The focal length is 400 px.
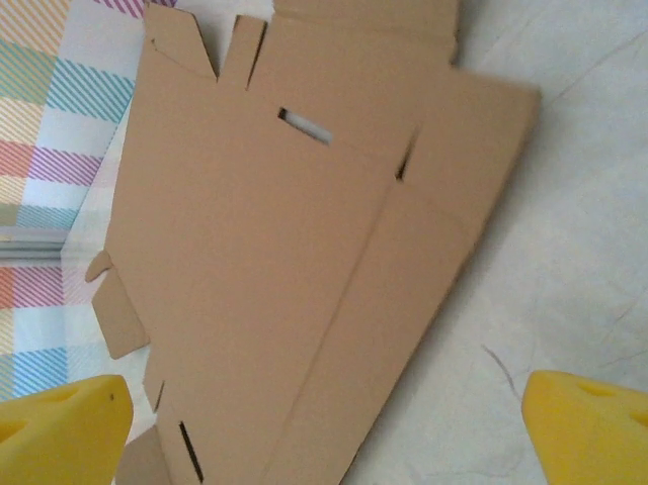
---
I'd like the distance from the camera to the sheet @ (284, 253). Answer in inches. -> 9.7 inches.
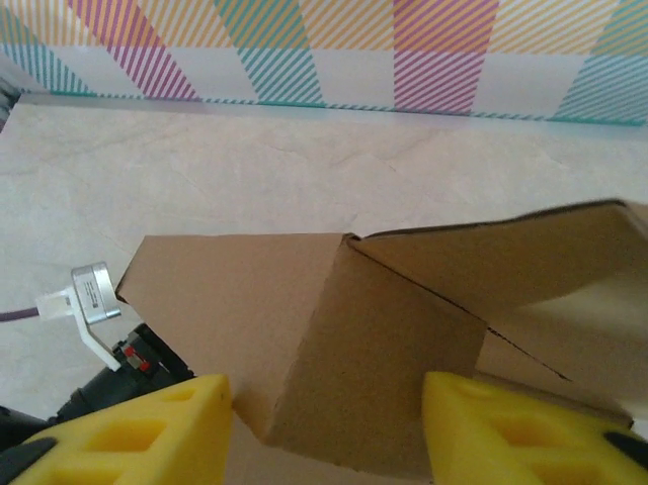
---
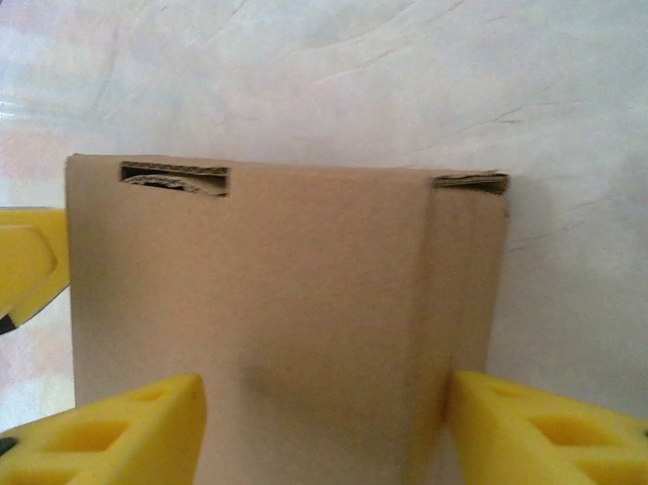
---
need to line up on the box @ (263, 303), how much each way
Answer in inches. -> 0.6 inches left; 0.7 inches up.
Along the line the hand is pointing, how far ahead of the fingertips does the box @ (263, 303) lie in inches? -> 0.4 inches.
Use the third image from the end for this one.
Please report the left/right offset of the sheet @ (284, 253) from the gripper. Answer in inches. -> 0.9 inches left.
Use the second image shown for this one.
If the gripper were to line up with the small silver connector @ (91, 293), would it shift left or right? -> Left.
